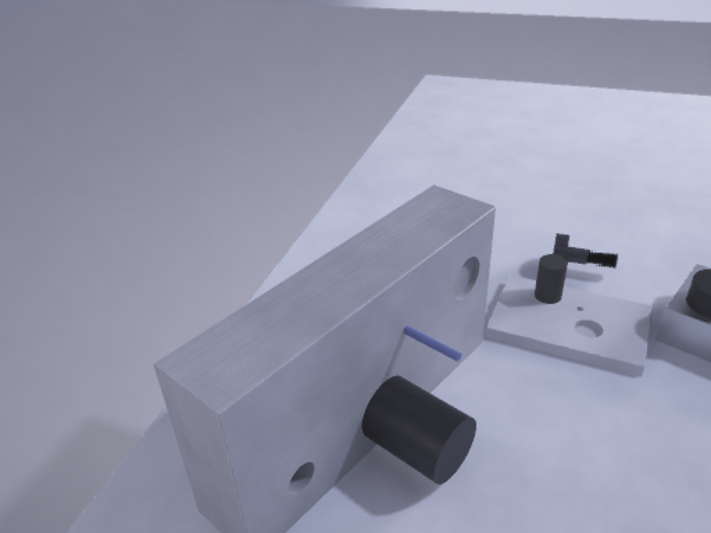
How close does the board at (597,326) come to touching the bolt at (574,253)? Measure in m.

Approx. 0.019m.

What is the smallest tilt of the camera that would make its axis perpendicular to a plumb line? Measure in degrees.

Approx. 35 degrees.

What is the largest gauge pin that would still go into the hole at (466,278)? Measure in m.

Approx. 0.027m.

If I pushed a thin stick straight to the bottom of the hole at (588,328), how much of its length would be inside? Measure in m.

Approx. 0.005m.

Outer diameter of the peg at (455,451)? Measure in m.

Approx. 0.038m.

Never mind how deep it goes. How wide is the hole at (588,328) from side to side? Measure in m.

Approx. 0.018m.

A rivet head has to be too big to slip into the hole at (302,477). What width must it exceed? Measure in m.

Approx. 0.017m.

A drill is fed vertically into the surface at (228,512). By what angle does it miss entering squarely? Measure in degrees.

Approx. 90 degrees.

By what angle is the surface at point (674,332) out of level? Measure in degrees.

Approx. 90 degrees.

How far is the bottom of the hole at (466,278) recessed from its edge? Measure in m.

Approx. 0.004m.

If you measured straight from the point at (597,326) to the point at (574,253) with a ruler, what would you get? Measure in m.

Approx. 0.070m.

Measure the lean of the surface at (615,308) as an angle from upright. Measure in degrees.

Approx. 90 degrees.

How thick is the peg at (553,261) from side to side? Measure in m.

Approx. 0.019m.

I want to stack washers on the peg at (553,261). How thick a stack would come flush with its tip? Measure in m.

Approx. 0.029m.

